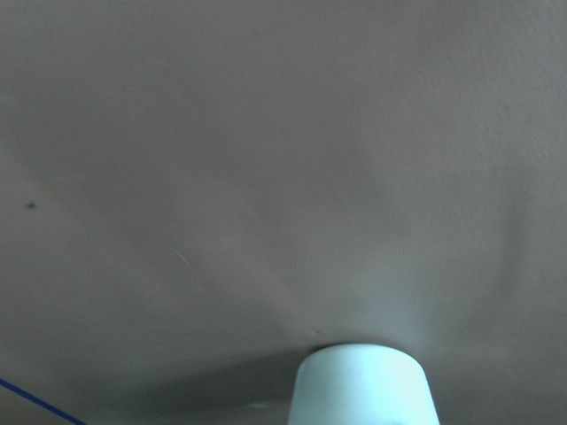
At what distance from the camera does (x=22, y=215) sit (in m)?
0.130

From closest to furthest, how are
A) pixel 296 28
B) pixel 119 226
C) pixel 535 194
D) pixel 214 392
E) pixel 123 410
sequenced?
pixel 296 28 < pixel 535 194 < pixel 119 226 < pixel 214 392 < pixel 123 410

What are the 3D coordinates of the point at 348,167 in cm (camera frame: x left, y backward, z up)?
(-1.7, -10.7, 1.2)

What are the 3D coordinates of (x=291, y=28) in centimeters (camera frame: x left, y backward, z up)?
(-0.2, -8.2, 3.7)

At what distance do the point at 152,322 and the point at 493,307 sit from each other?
0.444ft

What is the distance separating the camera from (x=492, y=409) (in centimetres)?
22.2

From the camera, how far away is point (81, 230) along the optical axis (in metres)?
0.133

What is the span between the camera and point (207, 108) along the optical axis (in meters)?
0.097

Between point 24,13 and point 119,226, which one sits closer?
point 24,13

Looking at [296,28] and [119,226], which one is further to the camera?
[119,226]

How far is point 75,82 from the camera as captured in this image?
0.094 m

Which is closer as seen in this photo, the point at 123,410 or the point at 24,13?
the point at 24,13

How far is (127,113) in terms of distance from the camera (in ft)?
0.325

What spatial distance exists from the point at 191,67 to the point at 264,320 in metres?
0.110

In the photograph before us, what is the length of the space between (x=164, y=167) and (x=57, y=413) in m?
0.260

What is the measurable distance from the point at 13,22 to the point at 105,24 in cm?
2.0

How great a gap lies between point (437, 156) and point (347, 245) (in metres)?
0.041

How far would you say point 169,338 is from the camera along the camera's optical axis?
186 mm

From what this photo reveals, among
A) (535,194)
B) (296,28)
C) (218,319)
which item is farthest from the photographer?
(218,319)

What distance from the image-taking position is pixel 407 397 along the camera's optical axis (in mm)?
158

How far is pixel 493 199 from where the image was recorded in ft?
0.365

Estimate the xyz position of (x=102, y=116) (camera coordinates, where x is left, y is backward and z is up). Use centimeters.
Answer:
(4.4, -10.0, 2.4)
